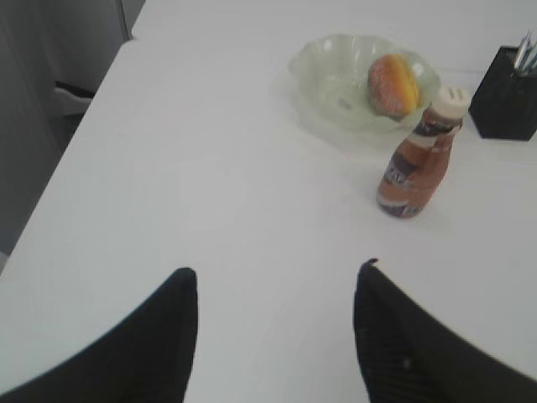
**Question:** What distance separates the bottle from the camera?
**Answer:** 43.0cm.

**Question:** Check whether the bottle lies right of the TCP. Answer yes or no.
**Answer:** Yes.

